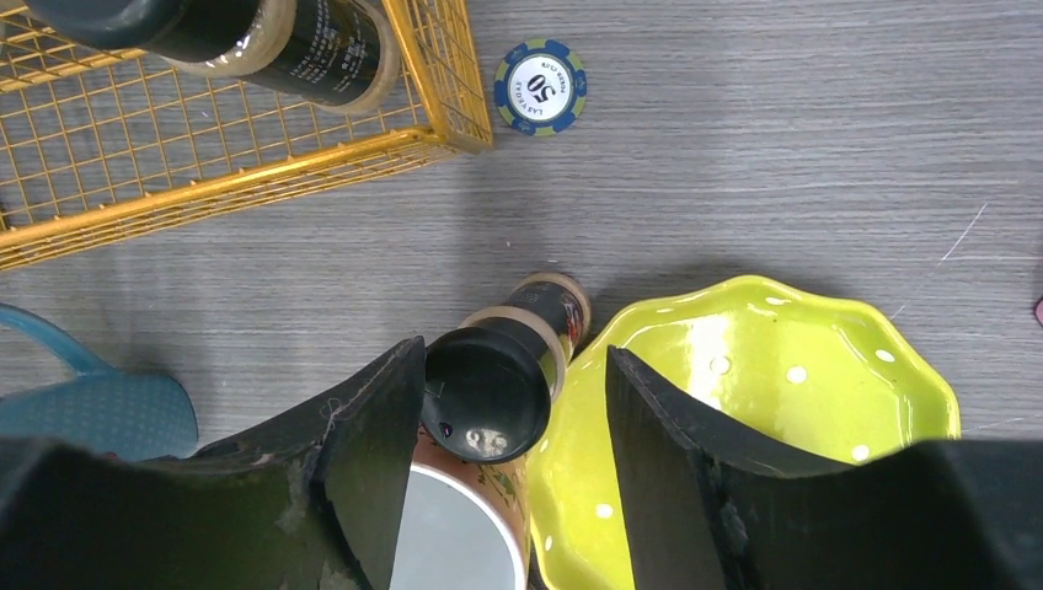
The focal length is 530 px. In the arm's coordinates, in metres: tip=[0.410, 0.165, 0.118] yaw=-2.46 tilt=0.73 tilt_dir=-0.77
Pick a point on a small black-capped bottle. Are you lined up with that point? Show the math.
Small black-capped bottle: pixel (486, 395)
Where the gripper would land if lowered straight down: (513, 356)
Error right in the image: about -0.006 m
Error up in the image: about -0.009 m
Image right, in the arm's axes = (cos(yaw), sin(yaw)) = (cos(-2.46), sin(-2.46)) = (-0.777, -0.630)
Image up, in the arm's axes = (-sin(yaw), cos(yaw)) = (0.630, -0.777)
Move = error right * image right + error up * image up = -0.006 * (-0.777, -0.630) + (-0.009) * (0.630, -0.777) = (-0.001, 0.011) m
Target = tip + move = (0.410, 0.165) + (-0.001, 0.011) = (0.409, 0.176) m
Length of the move = sqrt((-0.001)^2 + 0.011^2) = 0.011 m
Lined up (within 0.02 m)? 0.011 < 0.02, so yes
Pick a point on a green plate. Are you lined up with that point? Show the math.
Green plate: pixel (763, 369)
Where the gripper would land if lowered straight down: (513, 356)
Error right in the image: about 0.101 m
Error up in the image: about -0.029 m
Image right, in the arm's axes = (cos(yaw), sin(yaw)) = (cos(-2.46), sin(-2.46)) = (-0.777, -0.630)
Image up, in the arm's axes = (-sin(yaw), cos(yaw)) = (0.630, -0.777)
Move = error right * image right + error up * image up = 0.101 * (-0.777, -0.630) + (-0.029) * (0.630, -0.777) = (-0.097, -0.041) m
Target = tip + move = (0.410, 0.165) + (-0.097, -0.041) = (0.313, 0.124) m
Length of the move = sqrt((-0.097)^2 + (-0.041)^2) = 0.105 m
Lined up (within 0.02 m)? 0.105 >= 0.02, so no
